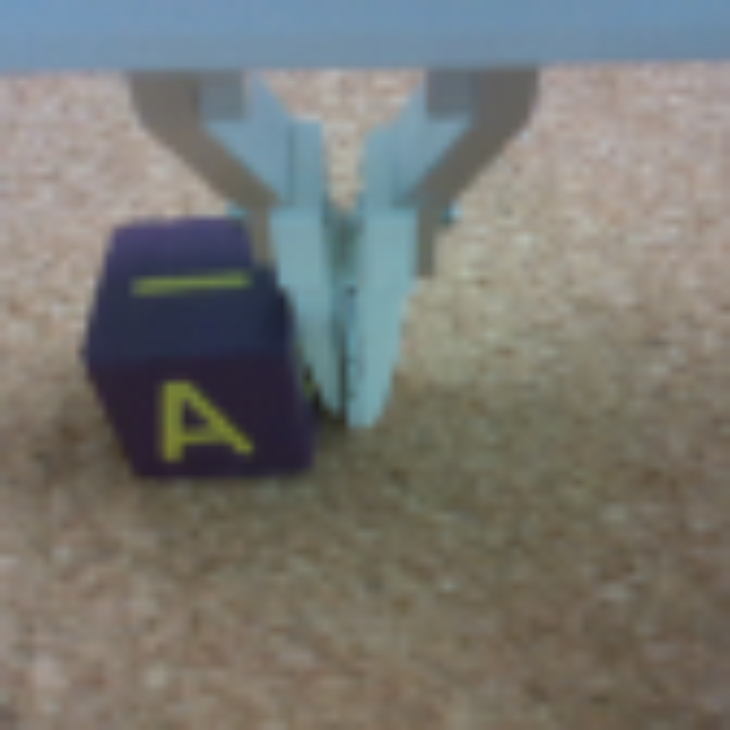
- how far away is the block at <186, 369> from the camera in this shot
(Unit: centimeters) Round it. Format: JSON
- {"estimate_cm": 15}
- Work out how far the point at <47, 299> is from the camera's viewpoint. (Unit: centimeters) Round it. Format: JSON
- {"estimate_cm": 21}
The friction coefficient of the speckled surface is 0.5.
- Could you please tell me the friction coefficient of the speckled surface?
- The friction coefficient of the speckled surface is 0.5.
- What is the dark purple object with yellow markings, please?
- A block
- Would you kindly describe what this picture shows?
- A pale gripper with its fingers together is positioned over a speckled tan surface, just to the right of a dark purple block with yellow markings.
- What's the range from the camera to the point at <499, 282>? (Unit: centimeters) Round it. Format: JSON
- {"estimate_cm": 21}
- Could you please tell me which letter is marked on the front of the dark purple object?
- The letter A
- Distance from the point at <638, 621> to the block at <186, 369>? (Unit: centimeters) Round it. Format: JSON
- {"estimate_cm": 9}
